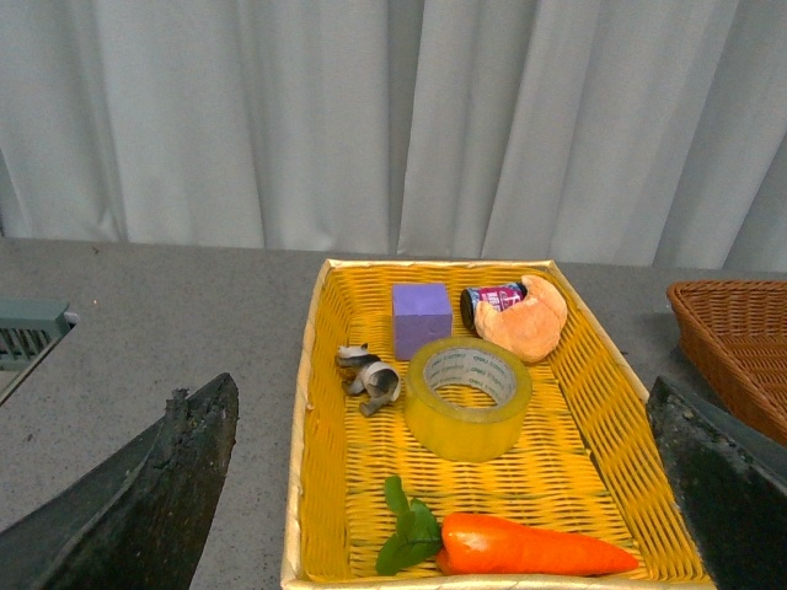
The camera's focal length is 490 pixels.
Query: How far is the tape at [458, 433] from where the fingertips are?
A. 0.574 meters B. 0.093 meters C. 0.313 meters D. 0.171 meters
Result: C
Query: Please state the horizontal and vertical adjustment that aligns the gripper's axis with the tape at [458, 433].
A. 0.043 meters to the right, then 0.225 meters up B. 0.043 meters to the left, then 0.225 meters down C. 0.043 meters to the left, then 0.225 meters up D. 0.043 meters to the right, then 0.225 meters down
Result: D
